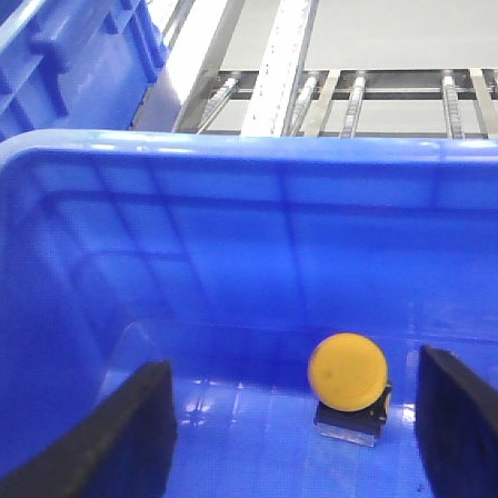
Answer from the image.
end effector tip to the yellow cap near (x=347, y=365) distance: 15.6 centimeters
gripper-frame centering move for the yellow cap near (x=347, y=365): right by 2.7 centimeters, down by 7.7 centimeters
